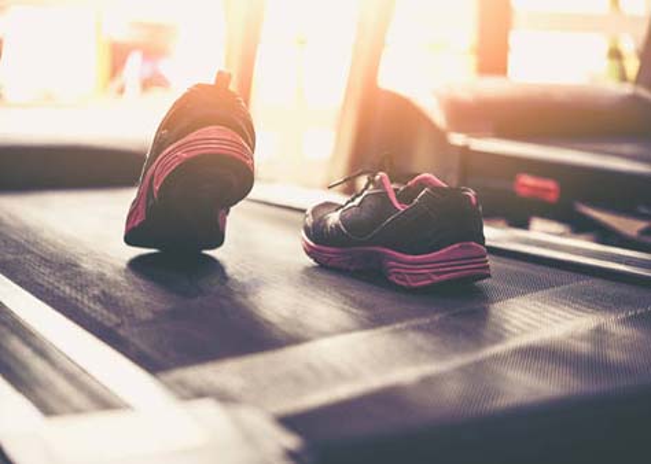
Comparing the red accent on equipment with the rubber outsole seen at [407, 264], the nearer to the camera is the rubber outsole.
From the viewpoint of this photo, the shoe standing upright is 157 centimetres away.
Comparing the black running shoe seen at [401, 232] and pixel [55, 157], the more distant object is pixel [55, 157].
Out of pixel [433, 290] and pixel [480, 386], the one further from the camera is pixel [433, 290].
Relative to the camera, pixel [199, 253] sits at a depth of 173 centimetres.
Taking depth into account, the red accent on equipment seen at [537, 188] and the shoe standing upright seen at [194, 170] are 125 centimetres apart.
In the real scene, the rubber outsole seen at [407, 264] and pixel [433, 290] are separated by 5 centimetres, point to point.
